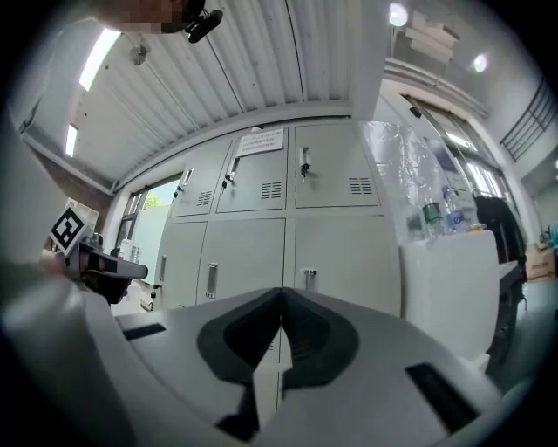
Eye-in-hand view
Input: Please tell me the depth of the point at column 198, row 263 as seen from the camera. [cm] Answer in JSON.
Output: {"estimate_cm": 40.3}
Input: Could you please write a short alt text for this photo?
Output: A fisheye view from a gripper looking up at a bank of pale metal storage units in an indoor room.
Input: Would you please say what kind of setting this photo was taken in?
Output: An indoor workspace or office
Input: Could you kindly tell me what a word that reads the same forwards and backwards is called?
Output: A palindrome
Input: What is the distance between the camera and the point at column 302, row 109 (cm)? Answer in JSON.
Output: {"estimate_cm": 112.1}
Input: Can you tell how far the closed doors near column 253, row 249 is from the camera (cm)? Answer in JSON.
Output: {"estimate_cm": 37.7}
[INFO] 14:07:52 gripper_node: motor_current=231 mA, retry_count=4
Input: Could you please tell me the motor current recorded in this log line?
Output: 231 mA
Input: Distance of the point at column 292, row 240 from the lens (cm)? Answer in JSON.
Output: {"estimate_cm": 36.3}
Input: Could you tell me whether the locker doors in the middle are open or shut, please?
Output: They are shut.
